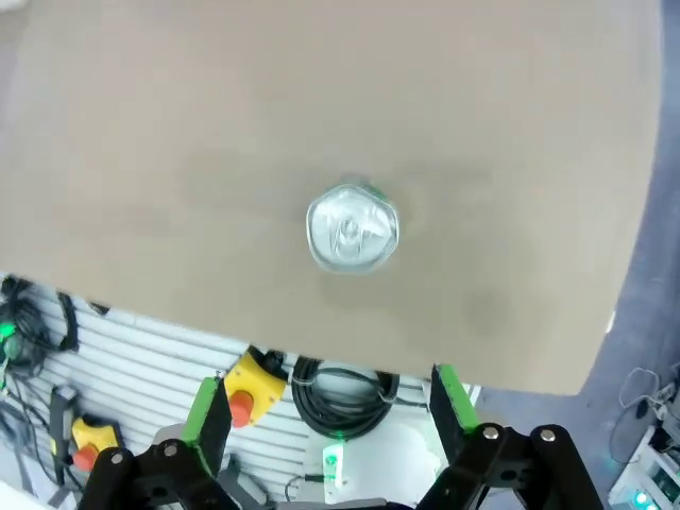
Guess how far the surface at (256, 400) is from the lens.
About 48.5 cm from the camera.
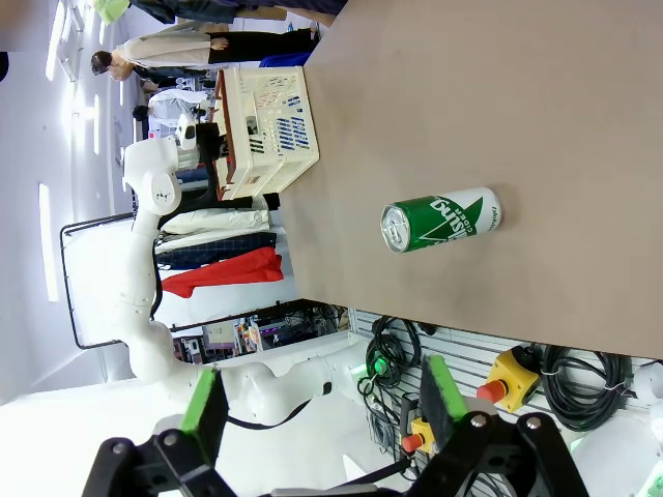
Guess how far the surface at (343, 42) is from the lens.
About 63.6 cm from the camera.
